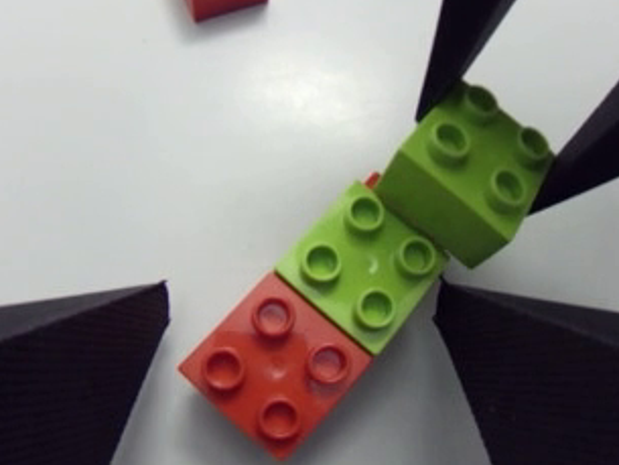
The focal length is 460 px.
The real width of the green brick seen at (364, 267) is roughly 1.2 inches.
Along the camera's viewing axis, the green brick seen at (364, 267) is 4.1 inches out.
